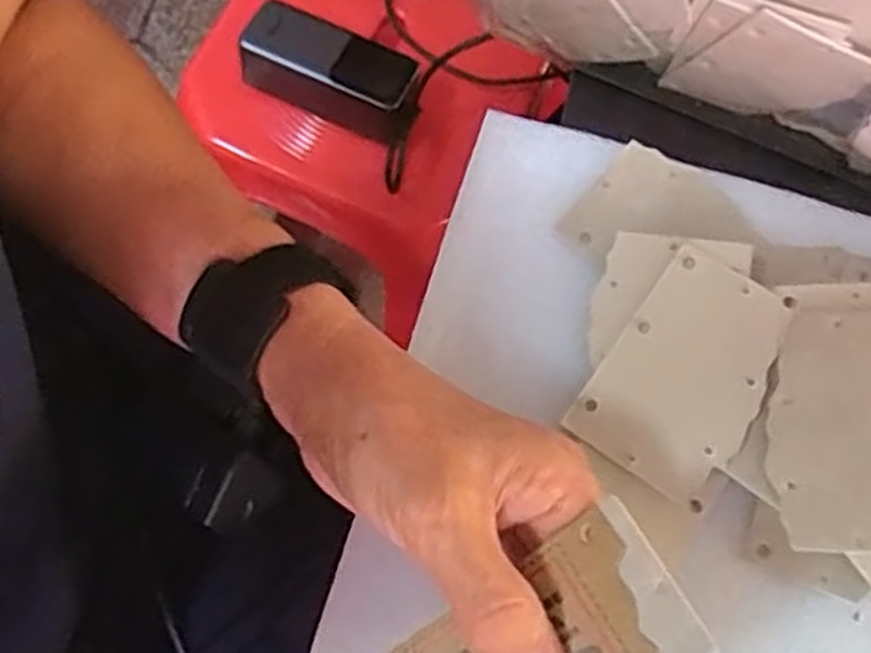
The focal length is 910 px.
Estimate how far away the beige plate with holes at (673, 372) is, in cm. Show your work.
Edge pixels: (750, 277), (625, 470)
Actual size ≈ 8.5 cm
Size in the image = sqrt((750 - 625)^2 + (470 - 277)^2) = 230 px
Depth = focal length * actual size / size in the image = 910 * 8.5 / 230 = 33.6 cm
